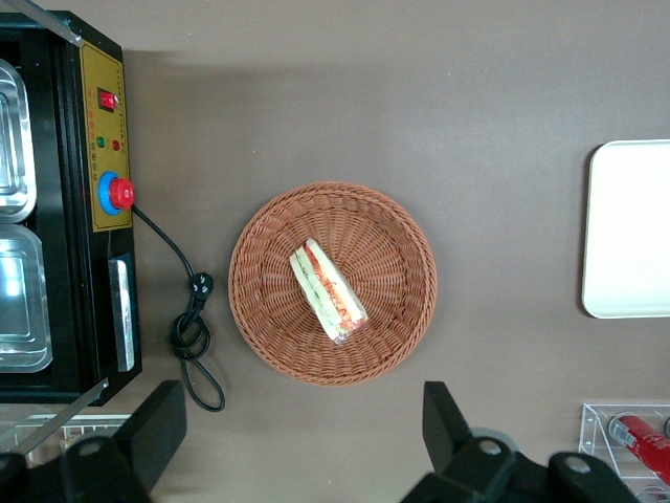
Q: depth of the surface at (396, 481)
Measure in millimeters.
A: roughly 677 millimetres
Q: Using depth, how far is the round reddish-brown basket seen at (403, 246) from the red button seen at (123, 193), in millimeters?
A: roughly 393 millimetres
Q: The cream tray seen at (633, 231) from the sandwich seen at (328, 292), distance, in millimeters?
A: roughly 472 millimetres
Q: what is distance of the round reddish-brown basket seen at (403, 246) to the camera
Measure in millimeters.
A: roughly 588 millimetres
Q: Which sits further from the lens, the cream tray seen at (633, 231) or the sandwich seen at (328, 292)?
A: the cream tray
